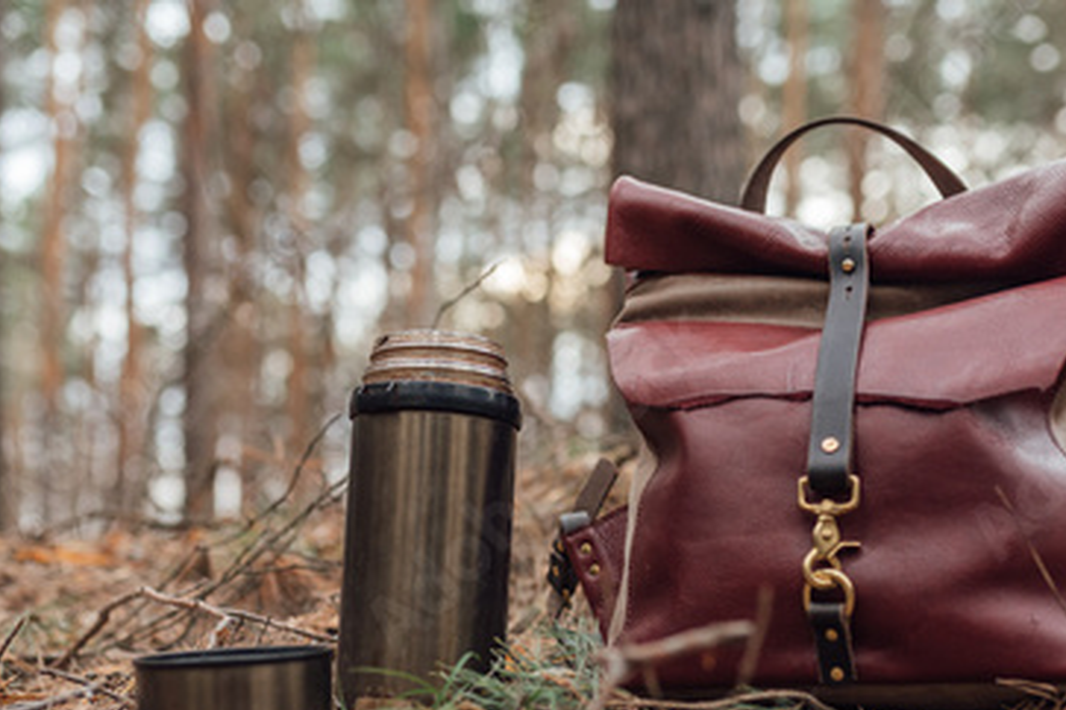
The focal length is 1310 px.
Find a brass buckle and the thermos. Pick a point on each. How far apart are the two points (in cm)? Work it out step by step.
Brass buckle: pixel (829, 547), depth ≈ 78.8 cm
Thermos: pixel (427, 511), depth ≈ 84.2 cm
Offset across the image ≈ 24.9 cm
Depth offset = 84.2 - 78.8 = 5.4 cm
Total distance = √(offset across the image² + depth offset²) = √(24.9² + 5.4²) = 25.5 cm
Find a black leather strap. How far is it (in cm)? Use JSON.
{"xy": [838, 459], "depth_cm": 79.0}
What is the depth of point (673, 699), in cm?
86.0
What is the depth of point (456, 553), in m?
0.845
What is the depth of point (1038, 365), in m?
0.770
